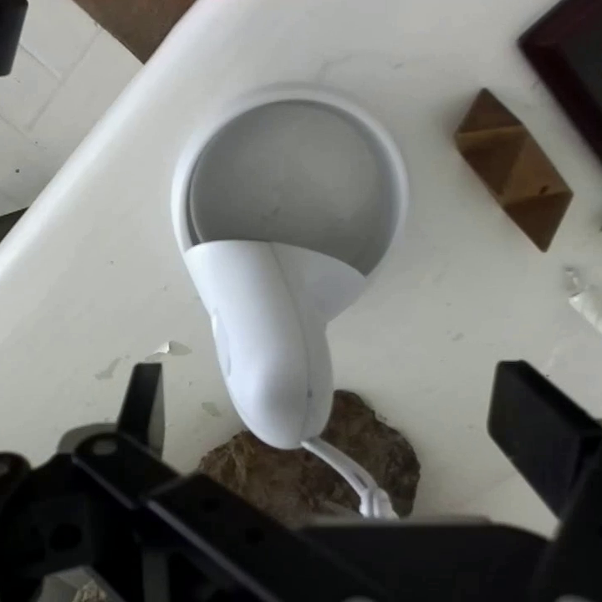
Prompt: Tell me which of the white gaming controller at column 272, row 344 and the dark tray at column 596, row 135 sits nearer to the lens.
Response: white gaming controller

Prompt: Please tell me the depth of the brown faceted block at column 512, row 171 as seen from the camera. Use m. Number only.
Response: 0.231

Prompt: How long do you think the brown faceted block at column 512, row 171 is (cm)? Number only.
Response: 5.9

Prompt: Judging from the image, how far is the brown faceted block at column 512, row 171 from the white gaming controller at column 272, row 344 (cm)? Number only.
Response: 12.8

